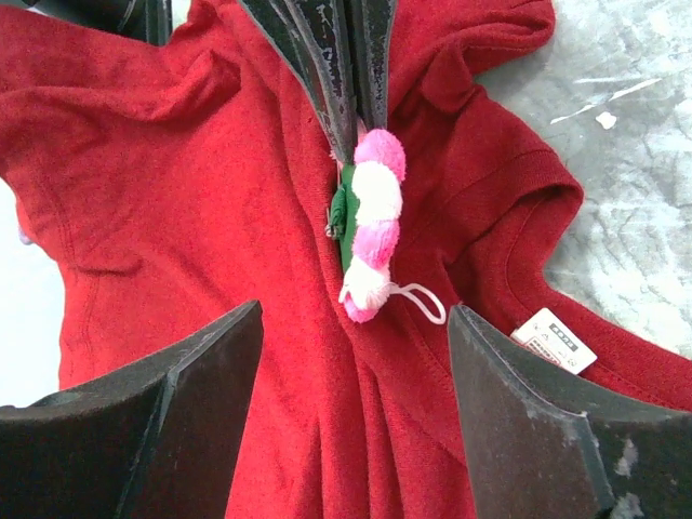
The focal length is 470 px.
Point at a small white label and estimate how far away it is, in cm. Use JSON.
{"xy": [545, 335], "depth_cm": 17.2}
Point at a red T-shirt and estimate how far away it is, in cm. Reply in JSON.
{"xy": [154, 146], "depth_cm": 32.7}
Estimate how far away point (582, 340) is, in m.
0.169
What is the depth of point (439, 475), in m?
0.186
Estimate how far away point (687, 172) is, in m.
0.172
